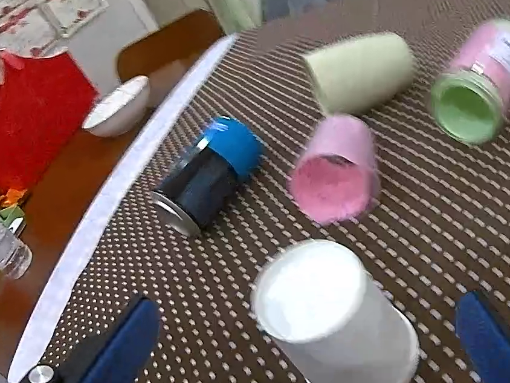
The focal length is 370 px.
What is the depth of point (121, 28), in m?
1.34
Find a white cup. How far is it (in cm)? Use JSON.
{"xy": [316, 301], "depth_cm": 15.4}
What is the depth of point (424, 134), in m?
0.33
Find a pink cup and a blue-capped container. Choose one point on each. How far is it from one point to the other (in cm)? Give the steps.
Pink cup: pixel (333, 181), depth: about 28.6 cm
Blue-capped container: pixel (222, 159), depth: about 34.3 cm
Difference across the image: about 10.2 cm
Depth difference = 34.3 - 28.6 = 5.7 cm
Distance = sqrt(difference across the image^2 + depth difference^2) = sqrt(10.2^2 + 5.7^2) = 11.7 cm
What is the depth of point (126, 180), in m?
0.51
